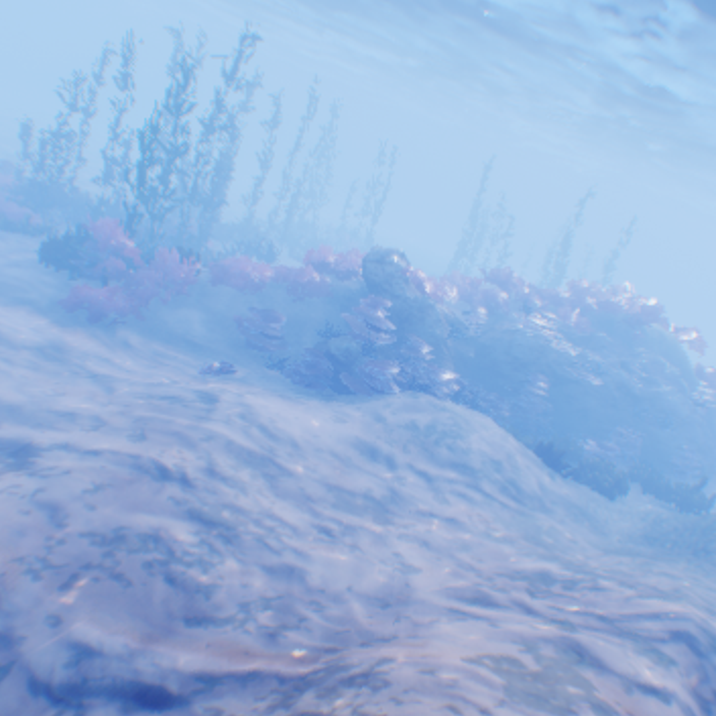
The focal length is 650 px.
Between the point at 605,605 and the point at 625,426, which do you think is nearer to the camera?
the point at 605,605

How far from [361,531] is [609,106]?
32.9 m

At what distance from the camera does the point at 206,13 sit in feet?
197

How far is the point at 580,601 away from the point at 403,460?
5.34 m

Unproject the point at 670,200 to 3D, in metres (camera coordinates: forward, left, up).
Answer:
(74.72, -36.91, 18.57)

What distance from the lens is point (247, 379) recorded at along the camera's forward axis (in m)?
16.2

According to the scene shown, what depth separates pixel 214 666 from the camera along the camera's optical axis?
6.11 metres

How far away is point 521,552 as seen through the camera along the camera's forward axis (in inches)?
401

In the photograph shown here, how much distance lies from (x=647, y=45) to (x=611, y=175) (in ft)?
176

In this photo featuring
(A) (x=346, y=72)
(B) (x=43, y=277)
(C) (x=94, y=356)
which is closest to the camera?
(C) (x=94, y=356)

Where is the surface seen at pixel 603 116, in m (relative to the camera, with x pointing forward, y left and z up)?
(38.38, -14.81, 14.48)

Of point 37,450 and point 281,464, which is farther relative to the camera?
point 281,464

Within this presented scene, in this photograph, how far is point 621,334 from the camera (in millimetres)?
23984

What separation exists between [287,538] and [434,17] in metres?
27.8

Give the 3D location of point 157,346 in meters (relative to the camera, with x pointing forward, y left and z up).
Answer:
(16.54, 4.94, 0.28)

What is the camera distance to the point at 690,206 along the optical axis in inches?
2876

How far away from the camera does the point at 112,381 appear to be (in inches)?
530

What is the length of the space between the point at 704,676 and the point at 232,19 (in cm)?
6203

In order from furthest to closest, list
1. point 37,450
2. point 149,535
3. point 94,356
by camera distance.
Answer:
point 94,356, point 37,450, point 149,535

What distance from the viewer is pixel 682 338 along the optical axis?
23869 millimetres

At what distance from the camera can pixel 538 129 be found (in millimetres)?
54990

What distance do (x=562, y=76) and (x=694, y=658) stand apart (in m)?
31.1

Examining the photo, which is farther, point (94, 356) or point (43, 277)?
point (43, 277)
